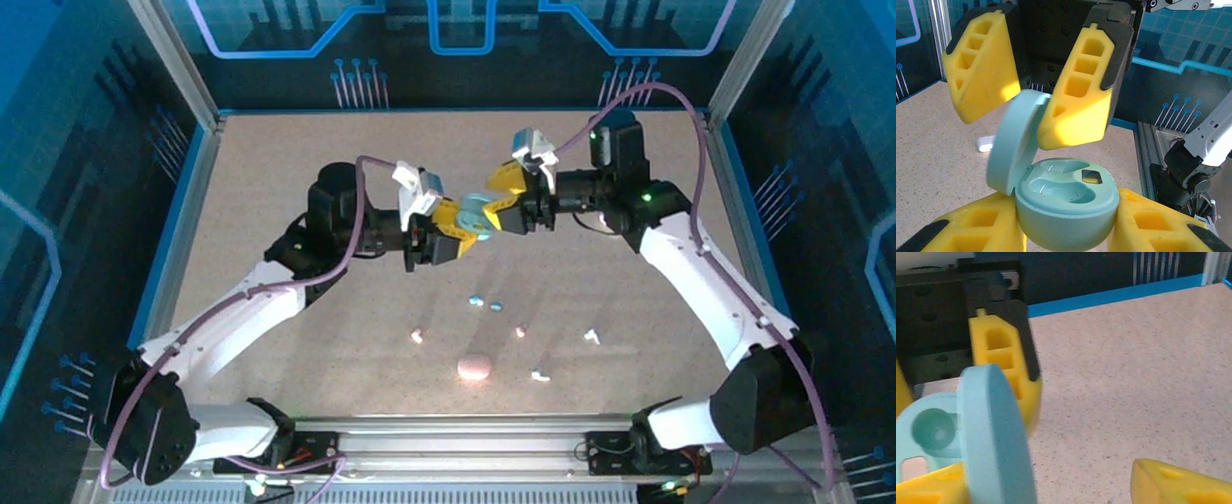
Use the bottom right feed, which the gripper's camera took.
Input: How far away from the viewer does pixel 1088,420 sit?
Output: It's roughly 498 mm from the lens.
Input: please estimate depth for the raised lid near 998,460
Output: The depth is 75 mm.
Input: Say the depth of pixel 976,467.
Output: Looks like 73 mm.
